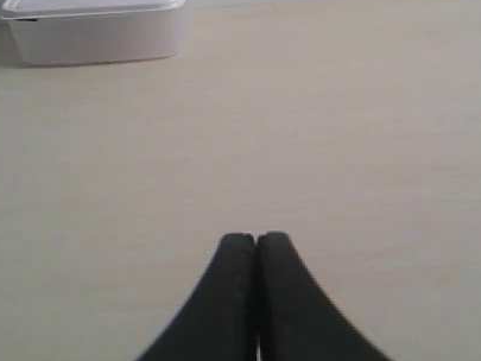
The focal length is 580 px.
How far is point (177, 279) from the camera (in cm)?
35.9
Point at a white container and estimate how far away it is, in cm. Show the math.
Pixel: (90, 13)
Opposite edges: (3, 19), (184, 9)
Span in the image = √((184 − 3)² + (19 − 9)²) = 181 px
True span ≈ 18.2 cm
Depth = focal length × true span ÷ span in the image = 580 × 18.2 ÷ 181 = 58.3 cm
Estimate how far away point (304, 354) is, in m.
0.074
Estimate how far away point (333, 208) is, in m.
0.400
